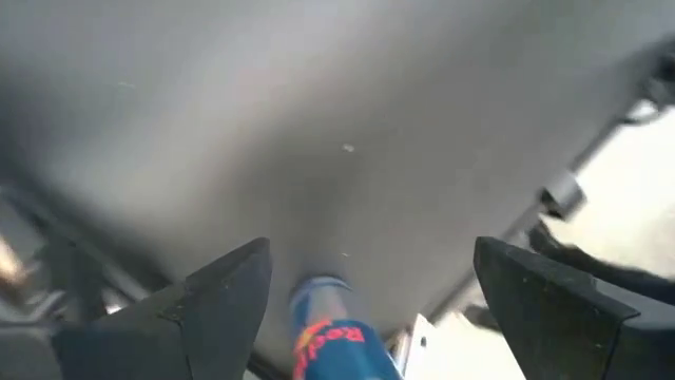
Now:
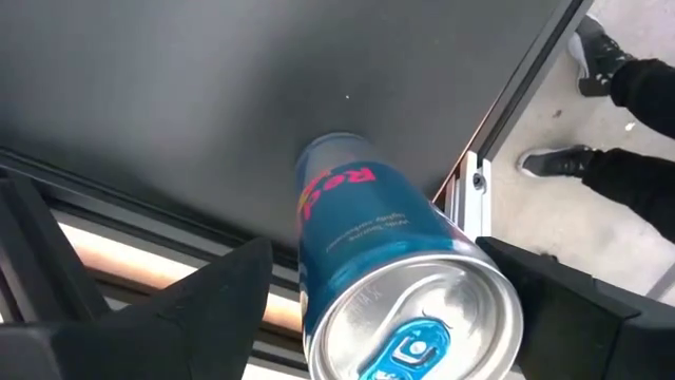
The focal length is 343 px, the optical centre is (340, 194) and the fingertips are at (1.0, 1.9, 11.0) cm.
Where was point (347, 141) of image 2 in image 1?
[340, 291]
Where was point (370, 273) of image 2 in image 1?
out of view
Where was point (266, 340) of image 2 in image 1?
out of view
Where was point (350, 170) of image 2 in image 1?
[346, 327]
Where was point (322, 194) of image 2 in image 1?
[325, 342]
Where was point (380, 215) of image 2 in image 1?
[367, 376]
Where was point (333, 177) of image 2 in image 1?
[334, 329]
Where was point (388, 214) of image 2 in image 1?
[373, 377]
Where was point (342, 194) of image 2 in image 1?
[341, 348]
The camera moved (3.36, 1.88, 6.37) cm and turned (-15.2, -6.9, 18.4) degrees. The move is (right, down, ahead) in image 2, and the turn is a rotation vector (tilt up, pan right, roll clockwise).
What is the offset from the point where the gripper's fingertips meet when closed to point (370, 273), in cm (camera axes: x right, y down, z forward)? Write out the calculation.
Match in image 1: out of view, so can't triangulate
Depth ≈ 7.6 cm
Right of the camera = (x - centre x) · depth / focal length = (370 - 340) · 7.6 / 343 = 0.7 cm
Down from the camera = (y - centre y) · depth / focal length = (273 - 194) · 7.6 / 343 = 1.8 cm
From the fingertips = (right, down, depth) - fingertips = (0.7, 1.8, 7.6) - (1.0, 1.9, 11.0) = (-0.3, -0.1, -3.4) cm
Between the fingers? maybe
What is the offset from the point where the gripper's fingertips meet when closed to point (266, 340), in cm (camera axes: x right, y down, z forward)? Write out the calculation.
Match in image 1: out of view, so can't triangulate
Depth ≈ 21.7 cm
Right of the camera = (x - centre x) · depth / focal length = (266 - 340) · 21.7 / 343 = -4.7 cm
Down from the camera = (y - centre y) · depth / focal length = (340 - 194) · 21.7 / 343 = 9.2 cm
From the fingertips = (right, down, depth) - fingertips = (-4.7, 9.2, 21.7) - (1.0, 1.9, 11.0) = (-5.7, 7.3, 10.7) cm
Between the fingers? no
